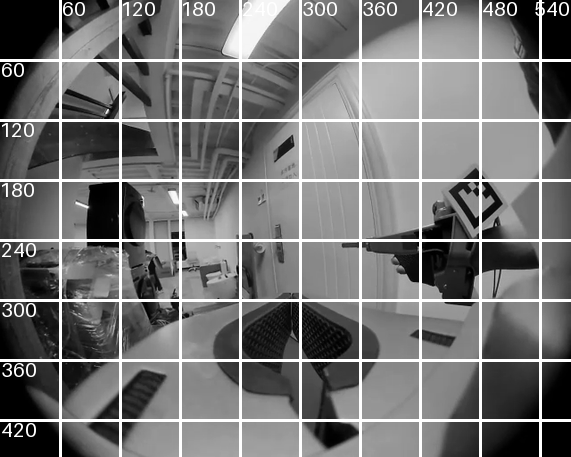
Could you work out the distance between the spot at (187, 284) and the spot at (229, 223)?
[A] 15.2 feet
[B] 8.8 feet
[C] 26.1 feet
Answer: [B] 8.8 feet
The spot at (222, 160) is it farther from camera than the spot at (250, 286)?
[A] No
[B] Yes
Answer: [B] Yes
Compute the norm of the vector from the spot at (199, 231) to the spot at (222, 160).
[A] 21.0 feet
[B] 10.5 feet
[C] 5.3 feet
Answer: [B] 10.5 feet
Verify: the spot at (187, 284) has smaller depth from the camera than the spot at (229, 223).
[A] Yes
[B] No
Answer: [B] No
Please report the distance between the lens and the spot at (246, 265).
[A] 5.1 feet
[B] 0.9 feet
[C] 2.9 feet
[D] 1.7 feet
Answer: [A] 5.1 feet
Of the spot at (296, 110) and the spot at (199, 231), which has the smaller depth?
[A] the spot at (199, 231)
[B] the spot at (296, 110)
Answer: [B] the spot at (296, 110)
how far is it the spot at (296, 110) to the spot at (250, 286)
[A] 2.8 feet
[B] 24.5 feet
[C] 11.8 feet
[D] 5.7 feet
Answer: [D] 5.7 feet
